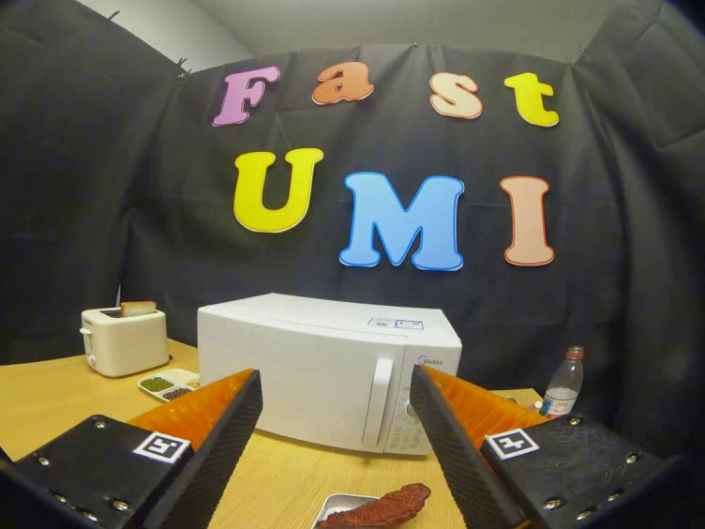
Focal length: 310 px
Question: How far off is the white toaster at 123,340 from whoever took this picture?
Answer: About 51.6cm

Question: Which is farther away in this picture, point 447,196 or the white microwave at 321,376?
Answer: Point 447,196

Question: Point 537,171 is how far from the camera?
Answer: About 76.9cm

Question: Work out how far point 317,150 is from the camera's viewpoint.
Answer: About 89.3cm

Question: Of point 447,186 and point 173,94, which lies nearer to the camera?
Answer: Point 447,186

Question: What's the distance to point 325,27 from the camera position?
Answer: About 174.2cm

